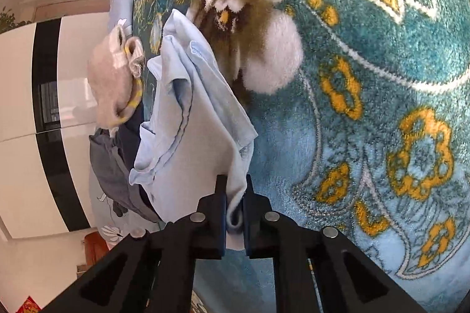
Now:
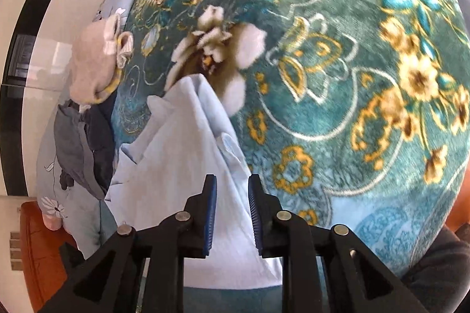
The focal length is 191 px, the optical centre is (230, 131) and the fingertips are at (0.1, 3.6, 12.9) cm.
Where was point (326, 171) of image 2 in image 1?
out of view
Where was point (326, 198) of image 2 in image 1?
out of view
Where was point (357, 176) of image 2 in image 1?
out of view
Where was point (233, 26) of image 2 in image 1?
out of view
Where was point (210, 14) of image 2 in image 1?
out of view
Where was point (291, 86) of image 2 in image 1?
out of view
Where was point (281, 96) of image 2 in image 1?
[368, 20]
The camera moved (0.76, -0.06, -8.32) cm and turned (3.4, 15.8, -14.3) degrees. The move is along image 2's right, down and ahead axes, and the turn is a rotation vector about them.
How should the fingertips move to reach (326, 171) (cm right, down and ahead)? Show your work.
Match in image 1: out of view, so can't triangulate
Estimated depth ≈ 13.3 cm
Right of the camera ≈ 7.4 cm
Down from the camera ≈ 3.1 cm
Offset = (right, down, depth) - fingertips = (7.4, 3.1, 13.3) - (0.1, 3.6, 12.9) = (7.3, -0.5, 0.4) cm
Would closing now pinch that exact spot? no
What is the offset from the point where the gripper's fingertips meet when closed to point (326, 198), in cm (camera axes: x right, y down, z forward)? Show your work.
Match in image 1: out of view, so can't triangulate
Estimated depth ≈ 12.9 cm
Right of the camera ≈ 7.5 cm
Down from the camera ≈ 5.3 cm
Offset = (right, down, depth) - fingertips = (7.5, 5.3, 12.9) - (0.1, 3.6, 12.9) = (7.4, 1.7, 0.0) cm
Would closing now pinch that exact spot? no
